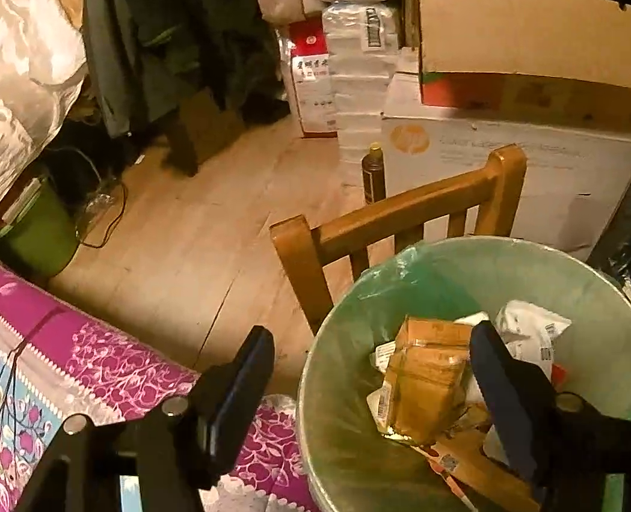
From the camera's viewpoint, is the spot at [417, 330] closer in than the spot at [289, 164]? Reply YES or NO.

YES

Tell me whether the spot at [148, 62] is closer to the camera than the spot at [265, 163]. Reply YES or NO.

YES

How much is the distance from the spot at [148, 62] to the spot at [417, 330]? No need to be exact.

1019mm

distance from camera to the spot at [318, 108]? No need to be exact.

1182mm

Q: distance between the spot at [318, 108] and the spot at [289, 164]? No need to be exact.

215mm

depth from camera for the spot at [337, 147]
No need to be exact.

1249mm

Determine the distance from the spot at [433, 502] to the spot at [265, 163]. No need to be exact.

1192mm

